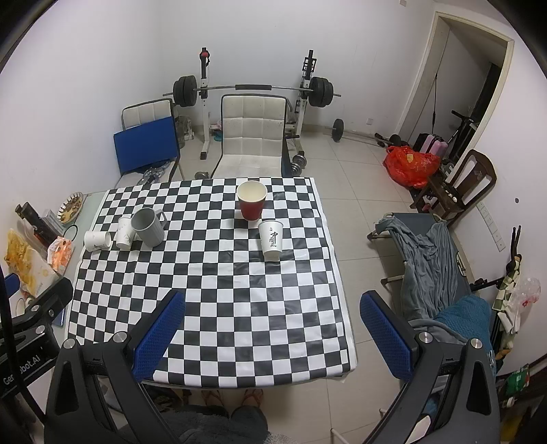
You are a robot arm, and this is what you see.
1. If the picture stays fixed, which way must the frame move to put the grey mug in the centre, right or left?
Left
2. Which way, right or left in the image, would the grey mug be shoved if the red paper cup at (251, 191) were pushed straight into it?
Left
